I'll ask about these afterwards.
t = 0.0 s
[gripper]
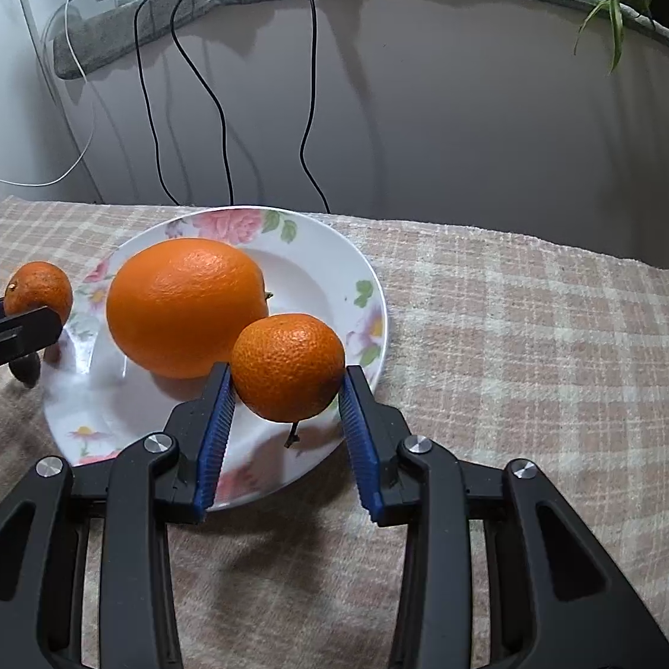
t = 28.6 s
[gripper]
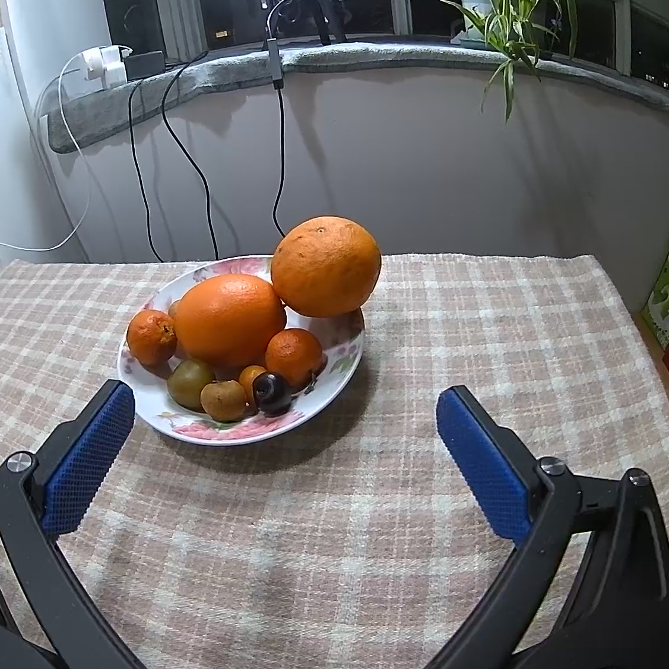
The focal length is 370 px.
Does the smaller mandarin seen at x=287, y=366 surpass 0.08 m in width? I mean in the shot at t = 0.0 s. No
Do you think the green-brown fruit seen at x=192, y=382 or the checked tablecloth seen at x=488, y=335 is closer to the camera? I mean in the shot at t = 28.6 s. The green-brown fruit
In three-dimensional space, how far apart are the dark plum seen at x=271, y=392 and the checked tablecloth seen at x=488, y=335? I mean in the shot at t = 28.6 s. 0.176 m
